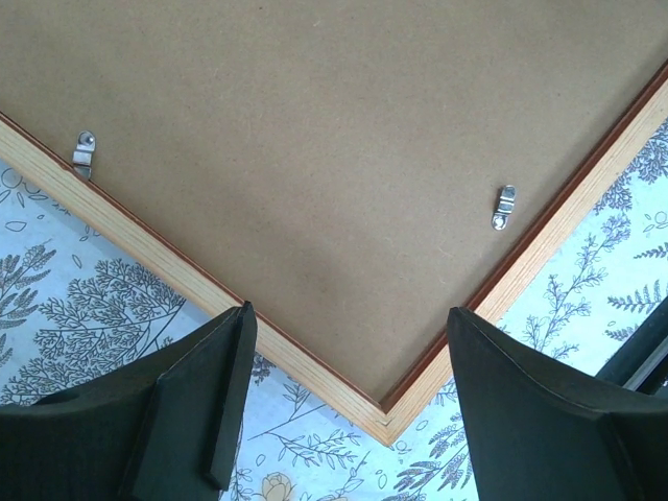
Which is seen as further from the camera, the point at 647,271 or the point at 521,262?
the point at 647,271

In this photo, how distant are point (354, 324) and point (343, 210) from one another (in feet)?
0.193

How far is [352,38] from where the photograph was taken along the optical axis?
8.52 inches

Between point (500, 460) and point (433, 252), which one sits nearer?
point (500, 460)

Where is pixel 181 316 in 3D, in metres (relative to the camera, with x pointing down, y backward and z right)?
(0.034, -0.233, -0.078)

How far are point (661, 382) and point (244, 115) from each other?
11.29 inches

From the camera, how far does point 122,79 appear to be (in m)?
0.211

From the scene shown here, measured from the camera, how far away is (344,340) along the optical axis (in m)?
0.233

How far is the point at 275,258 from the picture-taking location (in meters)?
0.226

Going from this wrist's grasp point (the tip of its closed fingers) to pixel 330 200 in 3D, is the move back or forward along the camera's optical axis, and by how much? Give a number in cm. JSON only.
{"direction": "forward", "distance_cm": 7.6}

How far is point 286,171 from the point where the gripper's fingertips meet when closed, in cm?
9.7

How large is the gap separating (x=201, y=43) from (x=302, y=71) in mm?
47

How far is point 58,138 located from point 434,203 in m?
0.181

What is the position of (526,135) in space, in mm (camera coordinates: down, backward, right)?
(-60, -229, 100)

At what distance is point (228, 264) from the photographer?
0.737 ft

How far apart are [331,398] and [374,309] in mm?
50

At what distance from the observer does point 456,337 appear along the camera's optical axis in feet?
0.445

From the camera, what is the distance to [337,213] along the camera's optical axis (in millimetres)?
226

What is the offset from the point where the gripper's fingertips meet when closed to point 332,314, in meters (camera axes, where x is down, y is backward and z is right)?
(0.013, -0.082, -0.007)

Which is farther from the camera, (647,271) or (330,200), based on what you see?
(647,271)

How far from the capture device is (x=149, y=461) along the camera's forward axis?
7.5cm

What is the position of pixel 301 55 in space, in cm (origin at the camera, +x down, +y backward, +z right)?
(-9.3, -21.5, -1.5)

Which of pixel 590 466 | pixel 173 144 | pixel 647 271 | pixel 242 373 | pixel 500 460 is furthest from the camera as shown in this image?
pixel 647 271

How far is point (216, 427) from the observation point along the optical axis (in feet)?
0.360

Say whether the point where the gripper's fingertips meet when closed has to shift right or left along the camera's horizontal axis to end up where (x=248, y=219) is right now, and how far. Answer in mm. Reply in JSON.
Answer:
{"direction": "left", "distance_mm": 47}

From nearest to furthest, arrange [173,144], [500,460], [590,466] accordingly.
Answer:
[590,466] → [500,460] → [173,144]

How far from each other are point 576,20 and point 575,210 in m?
0.098
